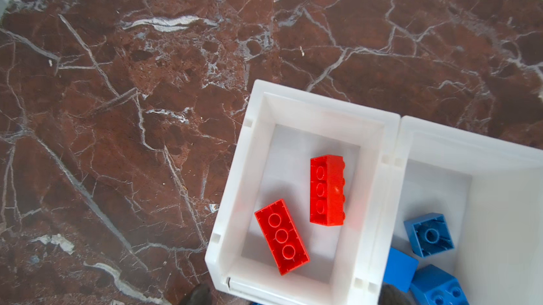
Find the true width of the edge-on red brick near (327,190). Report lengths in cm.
~4 centimeters.
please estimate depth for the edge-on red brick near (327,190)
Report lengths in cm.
~21 centimeters.
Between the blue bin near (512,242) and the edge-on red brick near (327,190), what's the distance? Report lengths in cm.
~15 centimeters.
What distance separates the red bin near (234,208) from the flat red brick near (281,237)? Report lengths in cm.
~7 centimeters.
